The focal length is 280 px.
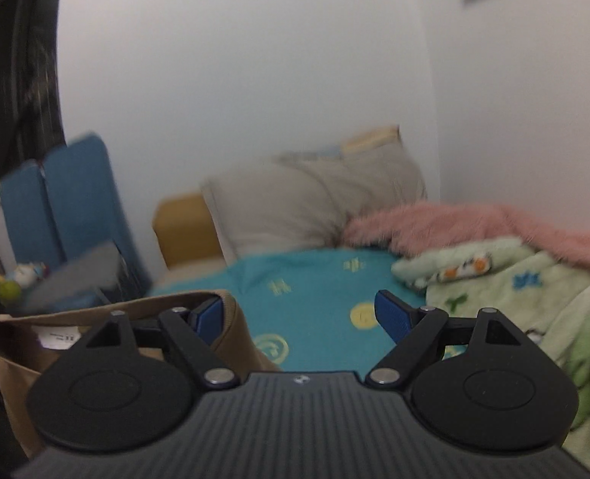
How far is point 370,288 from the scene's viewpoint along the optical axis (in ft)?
1.97

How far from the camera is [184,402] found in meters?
0.05

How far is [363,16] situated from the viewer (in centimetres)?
78.9

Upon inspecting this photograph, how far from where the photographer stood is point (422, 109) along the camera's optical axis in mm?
938

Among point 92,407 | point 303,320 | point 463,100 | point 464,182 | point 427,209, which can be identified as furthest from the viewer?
point 464,182

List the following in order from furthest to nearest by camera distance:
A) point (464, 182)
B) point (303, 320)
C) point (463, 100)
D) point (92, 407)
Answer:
1. point (464, 182)
2. point (463, 100)
3. point (303, 320)
4. point (92, 407)

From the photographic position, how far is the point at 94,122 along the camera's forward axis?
0.88m

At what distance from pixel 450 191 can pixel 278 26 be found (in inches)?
36.14

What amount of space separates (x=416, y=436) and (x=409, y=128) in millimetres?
1116

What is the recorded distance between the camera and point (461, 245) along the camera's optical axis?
18.06 inches

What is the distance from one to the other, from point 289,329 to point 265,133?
0.70 meters

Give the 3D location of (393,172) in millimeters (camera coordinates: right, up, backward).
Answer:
(310, 211, -839)

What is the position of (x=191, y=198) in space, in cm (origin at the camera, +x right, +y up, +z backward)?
(-36.4, 14.1, -93.4)

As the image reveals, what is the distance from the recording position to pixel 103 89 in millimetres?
829

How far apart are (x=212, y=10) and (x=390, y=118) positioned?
79.9 cm

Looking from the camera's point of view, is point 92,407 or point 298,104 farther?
point 298,104

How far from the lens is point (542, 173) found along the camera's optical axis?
50.5 centimetres

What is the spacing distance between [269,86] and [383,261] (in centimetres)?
70.1

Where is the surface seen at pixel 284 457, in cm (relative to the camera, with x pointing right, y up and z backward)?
(-0.2, -3.6, -3.6)

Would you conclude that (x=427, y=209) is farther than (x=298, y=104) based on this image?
No

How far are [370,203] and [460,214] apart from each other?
0.32 m

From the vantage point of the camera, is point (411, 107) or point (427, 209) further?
point (411, 107)

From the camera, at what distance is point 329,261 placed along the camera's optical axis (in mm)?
721
